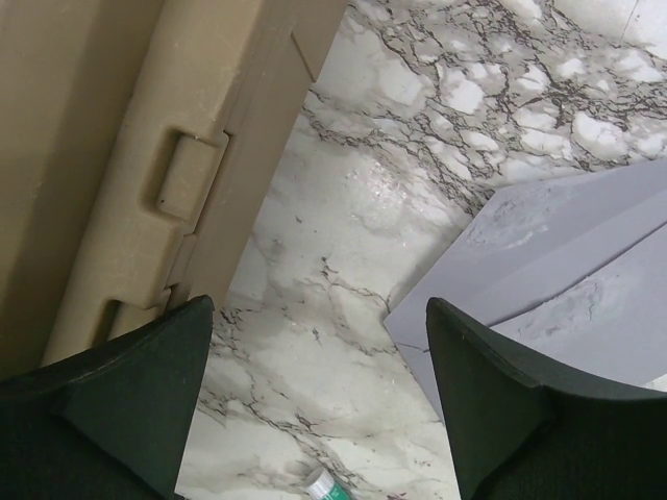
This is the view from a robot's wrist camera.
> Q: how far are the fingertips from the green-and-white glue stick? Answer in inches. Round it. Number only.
8
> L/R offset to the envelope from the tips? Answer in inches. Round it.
right: 6
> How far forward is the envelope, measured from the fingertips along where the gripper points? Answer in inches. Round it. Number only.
4
